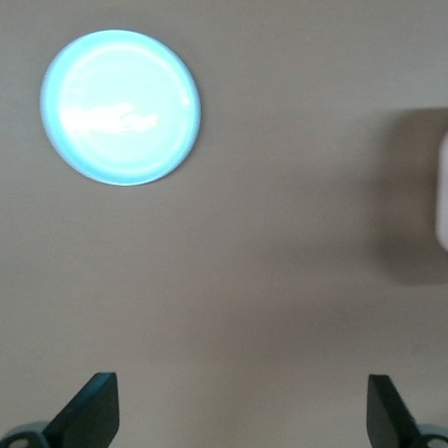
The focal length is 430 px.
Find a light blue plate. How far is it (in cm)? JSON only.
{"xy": [118, 99], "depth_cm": 53.2}
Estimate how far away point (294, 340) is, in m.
0.64
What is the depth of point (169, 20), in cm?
52.3
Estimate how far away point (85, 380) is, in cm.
61.2
